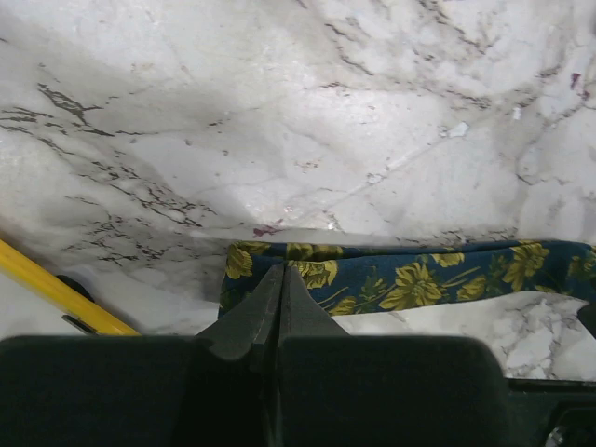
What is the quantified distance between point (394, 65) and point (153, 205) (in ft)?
0.390

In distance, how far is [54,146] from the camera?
0.122 meters

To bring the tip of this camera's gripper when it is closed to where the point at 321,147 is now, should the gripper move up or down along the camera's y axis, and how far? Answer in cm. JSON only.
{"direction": "up", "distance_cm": 5.4}

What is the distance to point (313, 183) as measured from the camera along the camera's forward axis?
0.546ft

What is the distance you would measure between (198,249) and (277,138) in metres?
0.057

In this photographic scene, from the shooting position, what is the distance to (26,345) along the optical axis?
0.112 ft

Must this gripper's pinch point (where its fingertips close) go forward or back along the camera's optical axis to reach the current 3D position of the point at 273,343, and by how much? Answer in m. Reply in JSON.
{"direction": "back", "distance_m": 0.070}

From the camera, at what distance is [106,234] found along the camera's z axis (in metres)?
0.139

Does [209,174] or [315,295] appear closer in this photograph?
[209,174]

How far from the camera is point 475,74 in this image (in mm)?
180

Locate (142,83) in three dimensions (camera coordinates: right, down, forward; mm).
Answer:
(-55, -50, 125)

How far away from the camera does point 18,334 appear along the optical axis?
138 mm

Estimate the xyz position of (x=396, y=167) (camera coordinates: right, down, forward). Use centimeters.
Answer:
(4.7, -3.0, 18.1)

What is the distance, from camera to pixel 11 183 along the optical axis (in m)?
0.121

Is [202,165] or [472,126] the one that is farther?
[472,126]

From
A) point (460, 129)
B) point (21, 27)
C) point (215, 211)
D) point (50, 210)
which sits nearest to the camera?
point (21, 27)

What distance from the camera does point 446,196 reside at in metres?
0.202

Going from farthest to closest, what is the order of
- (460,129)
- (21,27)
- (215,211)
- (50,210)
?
(460,129)
(215,211)
(50,210)
(21,27)

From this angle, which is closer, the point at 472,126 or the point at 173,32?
the point at 173,32

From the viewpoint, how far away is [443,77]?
17.3 centimetres

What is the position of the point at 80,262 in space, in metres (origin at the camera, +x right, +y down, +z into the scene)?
(-0.084, 0.013, 0.138)

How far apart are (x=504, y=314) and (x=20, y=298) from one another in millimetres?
293

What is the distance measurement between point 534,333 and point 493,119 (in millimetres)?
200

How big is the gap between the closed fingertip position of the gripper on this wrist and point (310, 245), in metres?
0.031

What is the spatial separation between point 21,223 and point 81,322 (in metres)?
0.043

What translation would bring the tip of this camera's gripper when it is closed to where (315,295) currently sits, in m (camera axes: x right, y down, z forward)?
(0.013, 0.012, 0.019)

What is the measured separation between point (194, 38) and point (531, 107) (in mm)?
184
